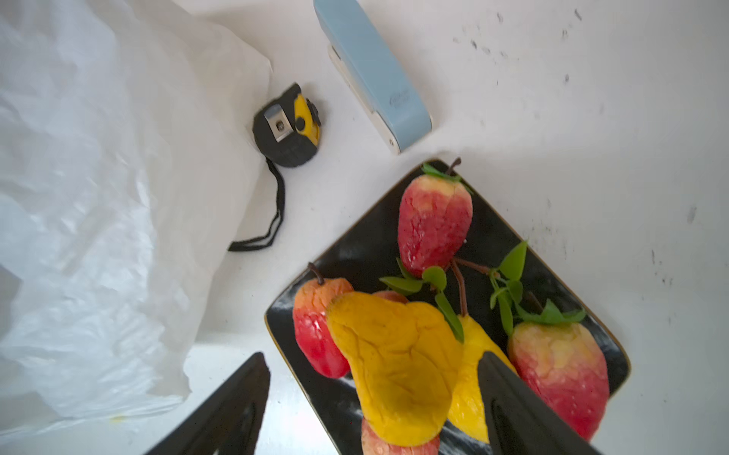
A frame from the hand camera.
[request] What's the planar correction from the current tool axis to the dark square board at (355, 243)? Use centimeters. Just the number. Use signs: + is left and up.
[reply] [1.2, -2.8]
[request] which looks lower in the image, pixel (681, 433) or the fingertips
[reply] Pixel (681, 433).
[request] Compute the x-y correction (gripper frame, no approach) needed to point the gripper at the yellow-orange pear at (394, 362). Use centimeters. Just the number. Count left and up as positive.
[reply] [-1.3, -3.2]
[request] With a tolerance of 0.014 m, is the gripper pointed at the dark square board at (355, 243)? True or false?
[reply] False.
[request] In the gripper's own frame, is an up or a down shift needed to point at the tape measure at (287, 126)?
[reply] up
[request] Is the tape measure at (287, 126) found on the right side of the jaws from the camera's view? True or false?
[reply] False.
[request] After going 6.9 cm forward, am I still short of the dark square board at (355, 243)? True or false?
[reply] True.
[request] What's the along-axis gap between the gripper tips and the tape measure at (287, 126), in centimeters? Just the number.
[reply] 19.2
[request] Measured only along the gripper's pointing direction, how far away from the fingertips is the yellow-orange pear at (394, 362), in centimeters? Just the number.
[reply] 2.5
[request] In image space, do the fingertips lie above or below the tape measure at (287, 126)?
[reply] Below.
